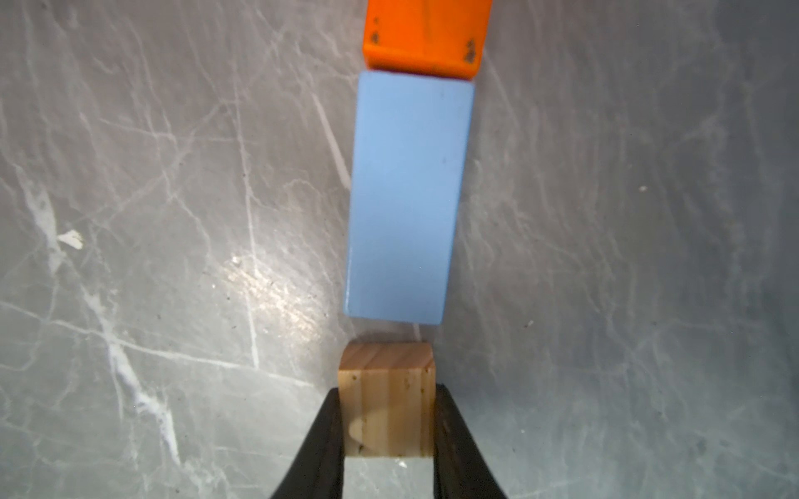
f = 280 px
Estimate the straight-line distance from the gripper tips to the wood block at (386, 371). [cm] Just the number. 1.8
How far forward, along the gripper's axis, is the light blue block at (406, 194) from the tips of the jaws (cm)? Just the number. 0.8
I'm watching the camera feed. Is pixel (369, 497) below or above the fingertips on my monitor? below
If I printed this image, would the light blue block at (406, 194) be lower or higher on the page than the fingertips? higher
